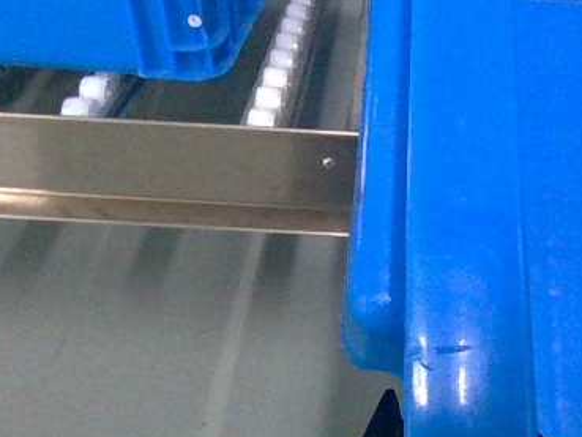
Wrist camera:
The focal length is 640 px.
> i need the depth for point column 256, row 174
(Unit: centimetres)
49.1cm
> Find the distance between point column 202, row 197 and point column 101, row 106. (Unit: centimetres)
12.6cm
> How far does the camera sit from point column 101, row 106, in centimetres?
56.3cm
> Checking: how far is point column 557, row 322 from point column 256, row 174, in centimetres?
30.3cm
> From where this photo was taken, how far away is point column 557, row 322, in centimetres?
22.3cm
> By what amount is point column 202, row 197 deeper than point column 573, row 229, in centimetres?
27.3cm
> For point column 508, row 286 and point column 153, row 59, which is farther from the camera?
point column 153, row 59
